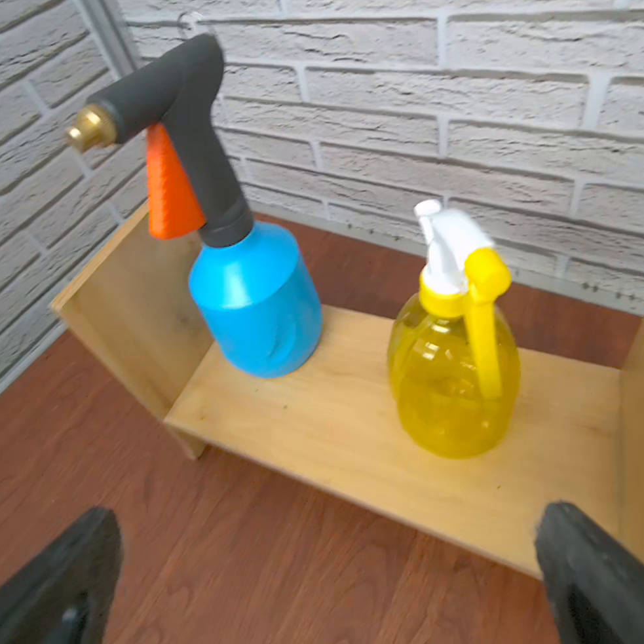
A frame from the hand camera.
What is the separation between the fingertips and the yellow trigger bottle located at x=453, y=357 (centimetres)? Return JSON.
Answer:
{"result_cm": 18.1}
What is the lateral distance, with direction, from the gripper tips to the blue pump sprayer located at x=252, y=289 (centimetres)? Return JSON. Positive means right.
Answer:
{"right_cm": -6.2}
